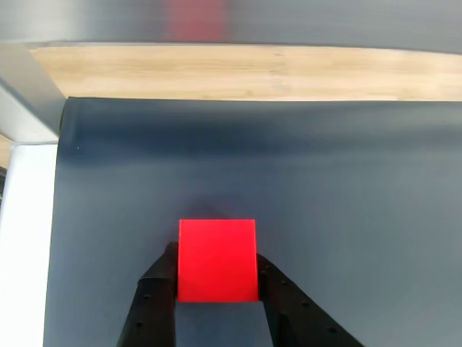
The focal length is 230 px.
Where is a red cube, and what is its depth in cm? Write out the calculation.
Pixel: (217, 259)
Edges: (218, 219), (218, 302)
Span in the image = 302 - 219 = 83 px
Actual span ≈ 3.6 cm
Depth = focal length * actual span / span in the image = 230 * 3.6 / 83 = 10.0 cm
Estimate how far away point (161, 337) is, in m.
0.07
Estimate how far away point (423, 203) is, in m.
0.14
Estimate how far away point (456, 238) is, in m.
0.14
